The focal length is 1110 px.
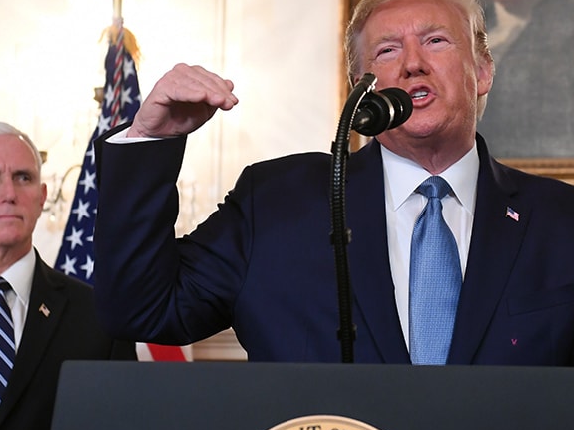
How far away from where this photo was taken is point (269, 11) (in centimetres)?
481

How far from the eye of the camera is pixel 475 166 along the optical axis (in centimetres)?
213

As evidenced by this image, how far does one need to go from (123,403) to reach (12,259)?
2.32m

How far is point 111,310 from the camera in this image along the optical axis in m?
1.77

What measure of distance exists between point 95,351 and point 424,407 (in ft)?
7.73

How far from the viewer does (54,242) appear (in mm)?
4824

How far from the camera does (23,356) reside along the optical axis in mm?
3117

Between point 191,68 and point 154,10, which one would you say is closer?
point 191,68

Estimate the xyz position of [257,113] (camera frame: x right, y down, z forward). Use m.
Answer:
(-0.13, -0.44, 4.74)

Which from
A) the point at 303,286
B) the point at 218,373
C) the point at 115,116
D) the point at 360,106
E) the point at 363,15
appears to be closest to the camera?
the point at 218,373

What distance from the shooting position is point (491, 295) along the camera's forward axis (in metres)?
1.82

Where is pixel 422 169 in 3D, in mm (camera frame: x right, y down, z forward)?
(258, -87, 2100)

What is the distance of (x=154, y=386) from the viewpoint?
3.78 feet

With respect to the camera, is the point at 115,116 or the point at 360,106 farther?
the point at 115,116

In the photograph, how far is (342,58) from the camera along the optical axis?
4.71m

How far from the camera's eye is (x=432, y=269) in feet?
6.22

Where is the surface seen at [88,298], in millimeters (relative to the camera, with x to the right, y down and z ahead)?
(-617, 261, 3455)

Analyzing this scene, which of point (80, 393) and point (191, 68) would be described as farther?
point (191, 68)

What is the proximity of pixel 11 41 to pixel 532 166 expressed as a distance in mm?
2368

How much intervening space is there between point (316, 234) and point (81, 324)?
1.61m

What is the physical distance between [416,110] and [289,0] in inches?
112

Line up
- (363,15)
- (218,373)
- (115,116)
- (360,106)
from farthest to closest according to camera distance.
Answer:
(115,116) → (363,15) → (360,106) → (218,373)

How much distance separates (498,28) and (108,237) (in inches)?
123
